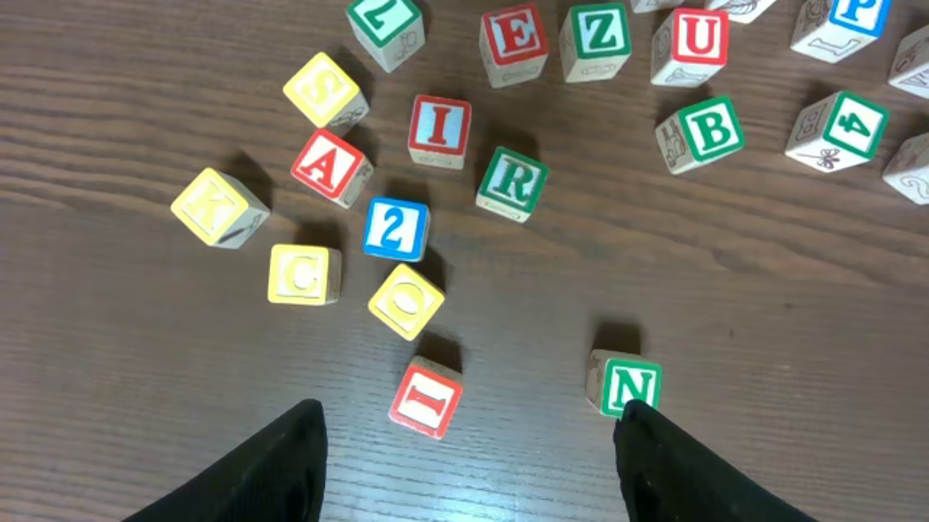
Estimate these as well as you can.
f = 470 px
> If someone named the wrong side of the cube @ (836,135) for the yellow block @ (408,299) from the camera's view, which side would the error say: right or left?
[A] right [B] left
A
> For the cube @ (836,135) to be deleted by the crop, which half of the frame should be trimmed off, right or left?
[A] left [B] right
B
